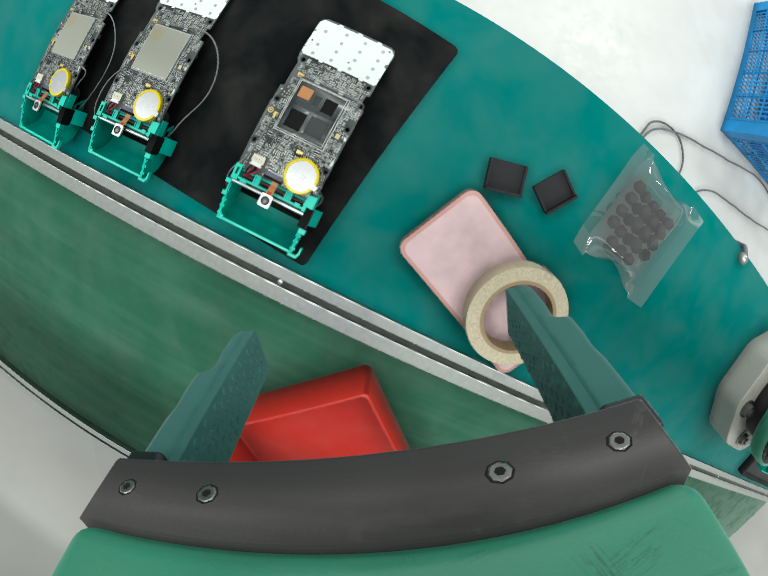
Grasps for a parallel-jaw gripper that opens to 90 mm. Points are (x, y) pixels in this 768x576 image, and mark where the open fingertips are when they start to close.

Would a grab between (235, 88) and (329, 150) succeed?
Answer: No

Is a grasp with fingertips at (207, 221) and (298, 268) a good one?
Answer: No

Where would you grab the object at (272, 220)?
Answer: [[253, 112], [358, 156]]

